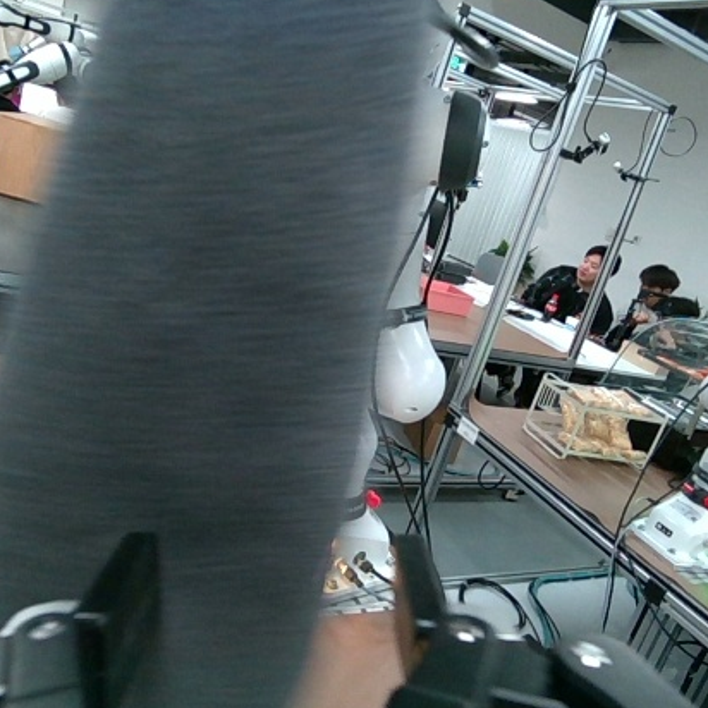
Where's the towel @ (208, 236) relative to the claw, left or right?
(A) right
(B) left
B
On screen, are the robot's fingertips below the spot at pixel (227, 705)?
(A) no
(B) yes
A
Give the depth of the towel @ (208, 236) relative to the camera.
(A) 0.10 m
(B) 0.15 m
B
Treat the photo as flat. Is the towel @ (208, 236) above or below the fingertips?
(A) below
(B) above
B
